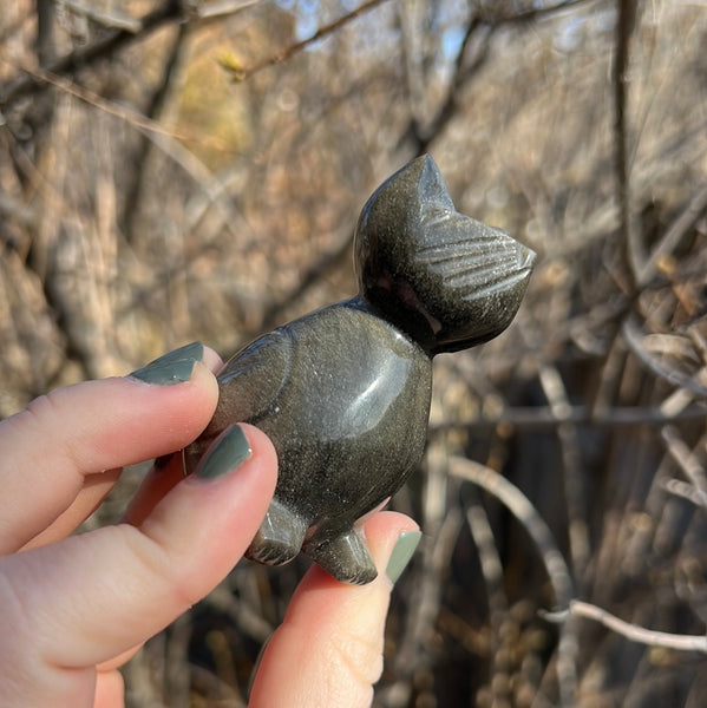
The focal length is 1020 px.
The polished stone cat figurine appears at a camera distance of 6.1 inches.
